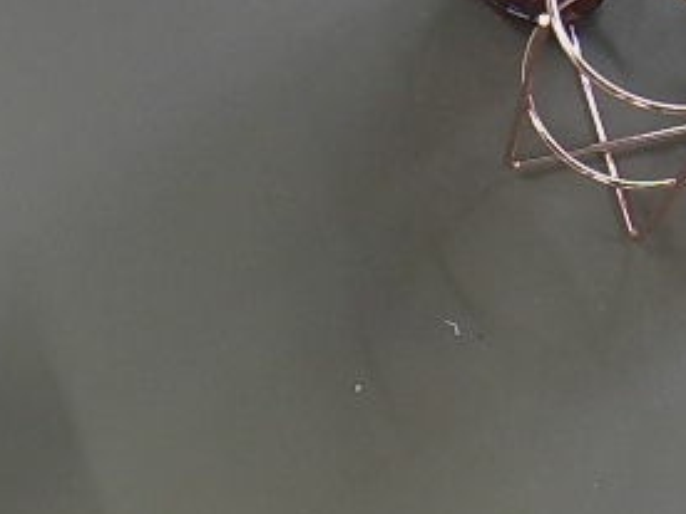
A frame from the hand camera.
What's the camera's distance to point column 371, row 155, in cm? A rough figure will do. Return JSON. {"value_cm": 49}
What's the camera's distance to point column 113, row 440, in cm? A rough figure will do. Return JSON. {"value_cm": 45}
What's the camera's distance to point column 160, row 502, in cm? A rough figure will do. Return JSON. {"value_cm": 44}
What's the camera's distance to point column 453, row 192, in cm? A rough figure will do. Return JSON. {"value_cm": 48}
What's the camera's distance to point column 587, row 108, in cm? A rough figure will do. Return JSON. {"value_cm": 50}
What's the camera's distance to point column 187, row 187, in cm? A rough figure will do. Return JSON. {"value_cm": 49}
